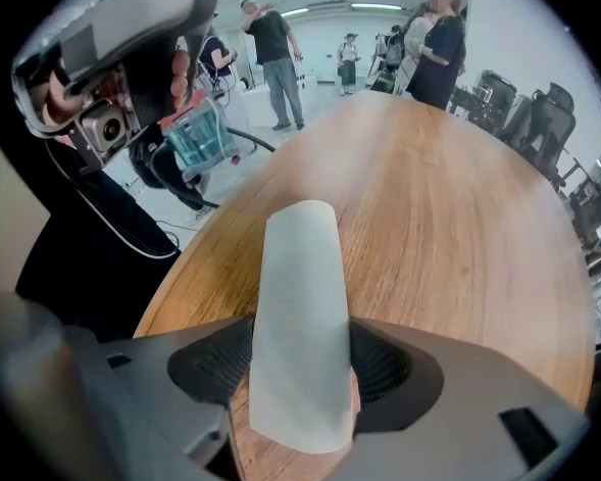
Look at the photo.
Does pixel (237, 293) appear deeper in the image than pixel (308, 187)?
A. Yes
B. No
B
How far off is pixel (321, 123) from whoever took this picture?
A. 28.8cm
B. 14.2cm
A
Can you see whether pixel (253, 233) or pixel (404, 258) is farther from the camera?
A. pixel (253, 233)
B. pixel (404, 258)
A
What's the distance from my viewpoint to pixel (387, 201)?
A. 3.7cm
B. 16.5cm
C. 7.8cm
B
What's the camera depth reading for pixel (253, 214)?
A. 11.9cm
B. 5.4cm
C. 17.6cm
D. 8.0cm
C
